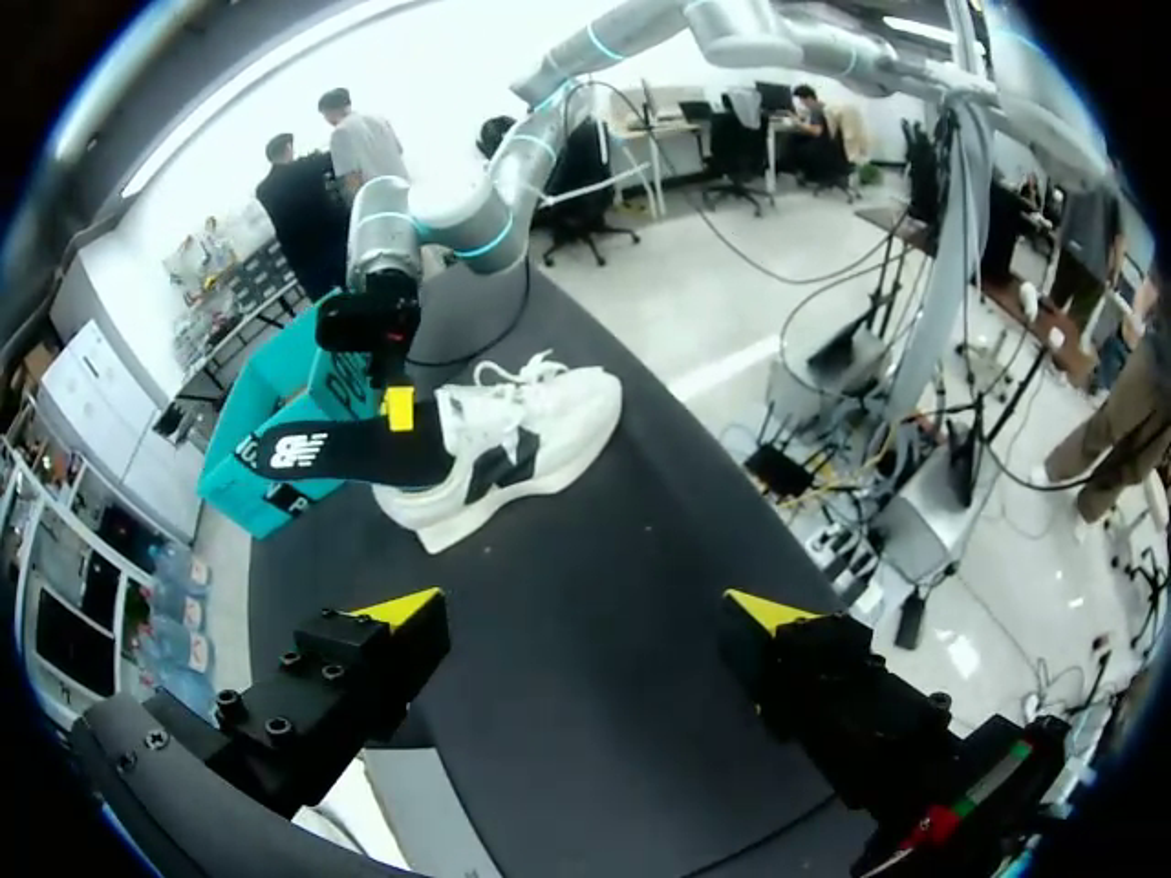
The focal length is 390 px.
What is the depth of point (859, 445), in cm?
99.2
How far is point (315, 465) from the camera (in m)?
0.29
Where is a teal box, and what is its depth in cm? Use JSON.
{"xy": [322, 385], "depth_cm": 42.5}
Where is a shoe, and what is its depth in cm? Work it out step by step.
Location: (526, 434)
Edge pixels: (470, 387), (525, 496)
Span in pixels = √((525 - 470)² + (496 - 387)²) = 122 px
Actual span ≈ 12.8 cm
Distance = focal length · actual span / span in pixels = 390 · 12.8 / 122 = 40.9 cm
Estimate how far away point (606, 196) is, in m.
2.06
